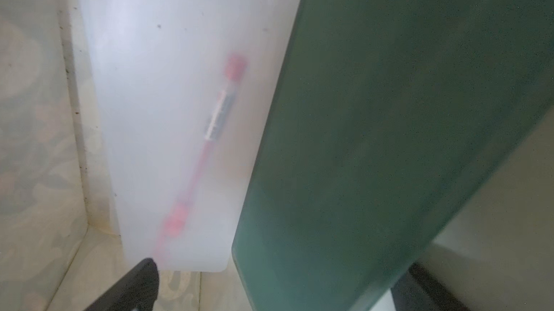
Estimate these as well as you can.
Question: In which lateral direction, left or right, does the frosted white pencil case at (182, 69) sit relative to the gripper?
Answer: left

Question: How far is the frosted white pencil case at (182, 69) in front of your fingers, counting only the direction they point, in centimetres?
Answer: 3.9 centimetres

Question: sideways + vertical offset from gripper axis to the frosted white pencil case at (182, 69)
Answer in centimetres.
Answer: left: 4.1 centimetres, up: 6.2 centimetres

